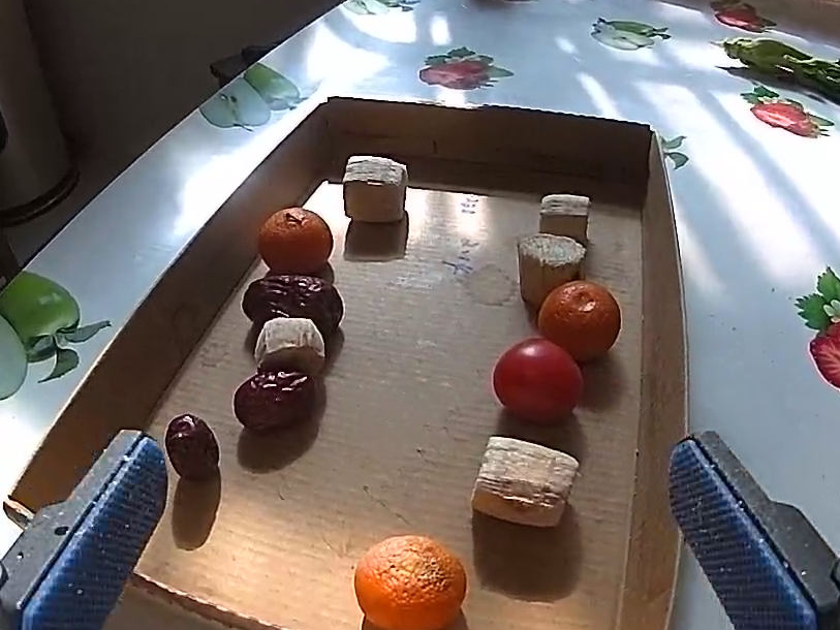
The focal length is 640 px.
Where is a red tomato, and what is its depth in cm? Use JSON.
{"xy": [536, 380], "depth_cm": 22.0}
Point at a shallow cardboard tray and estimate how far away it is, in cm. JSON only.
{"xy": [671, 303], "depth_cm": 24.1}
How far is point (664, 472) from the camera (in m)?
0.186
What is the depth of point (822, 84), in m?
0.470
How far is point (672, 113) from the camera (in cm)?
43.6
